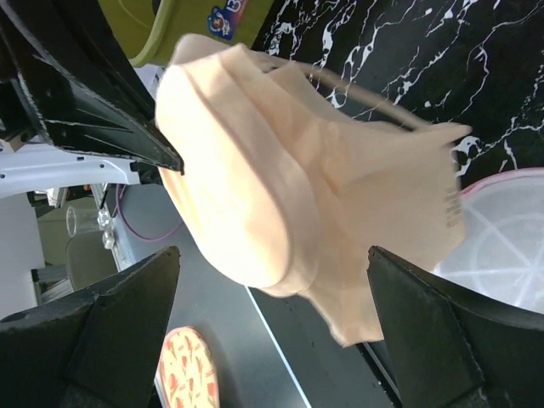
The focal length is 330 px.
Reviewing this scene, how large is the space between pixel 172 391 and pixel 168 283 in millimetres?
644

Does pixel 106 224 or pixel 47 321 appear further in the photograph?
pixel 106 224

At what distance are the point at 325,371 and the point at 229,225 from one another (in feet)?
1.08

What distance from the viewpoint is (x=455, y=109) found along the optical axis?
0.31 metres

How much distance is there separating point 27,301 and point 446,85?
2492mm

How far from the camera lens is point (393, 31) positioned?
0.35 meters

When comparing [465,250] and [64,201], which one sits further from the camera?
[64,201]

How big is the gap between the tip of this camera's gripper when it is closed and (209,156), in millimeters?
55

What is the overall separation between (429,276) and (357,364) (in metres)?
0.33

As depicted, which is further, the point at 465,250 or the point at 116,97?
the point at 465,250

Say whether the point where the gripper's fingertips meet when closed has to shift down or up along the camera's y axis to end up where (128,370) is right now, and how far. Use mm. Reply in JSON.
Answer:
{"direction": "down", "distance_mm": 29}

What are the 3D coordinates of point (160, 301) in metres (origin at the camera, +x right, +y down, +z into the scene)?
(-0.043, 0.035, 0.123)

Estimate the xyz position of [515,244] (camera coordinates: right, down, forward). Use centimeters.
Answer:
(20.3, 3.1, 27.8)

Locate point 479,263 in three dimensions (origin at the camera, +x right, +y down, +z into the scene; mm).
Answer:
(182, 49, 294)

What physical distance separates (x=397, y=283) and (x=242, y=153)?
8.0cm

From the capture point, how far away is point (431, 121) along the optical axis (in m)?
0.33

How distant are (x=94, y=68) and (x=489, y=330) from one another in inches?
7.92

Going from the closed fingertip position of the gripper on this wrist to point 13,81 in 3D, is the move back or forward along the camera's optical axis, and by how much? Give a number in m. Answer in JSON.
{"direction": "forward", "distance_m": 0.022}

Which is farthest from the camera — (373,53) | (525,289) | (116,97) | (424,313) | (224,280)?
(224,280)

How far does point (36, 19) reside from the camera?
0.489 feet

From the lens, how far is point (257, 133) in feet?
0.47

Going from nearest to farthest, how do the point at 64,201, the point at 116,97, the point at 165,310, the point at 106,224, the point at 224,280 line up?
the point at 165,310 → the point at 116,97 → the point at 224,280 → the point at 106,224 → the point at 64,201

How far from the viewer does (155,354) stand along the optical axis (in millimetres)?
119

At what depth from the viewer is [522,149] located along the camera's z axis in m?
0.27

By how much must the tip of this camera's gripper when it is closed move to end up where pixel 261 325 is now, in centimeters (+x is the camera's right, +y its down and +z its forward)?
(-2.0, 16.0, 35.9)

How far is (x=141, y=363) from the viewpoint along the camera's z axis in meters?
0.11

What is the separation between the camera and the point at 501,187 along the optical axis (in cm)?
27.2
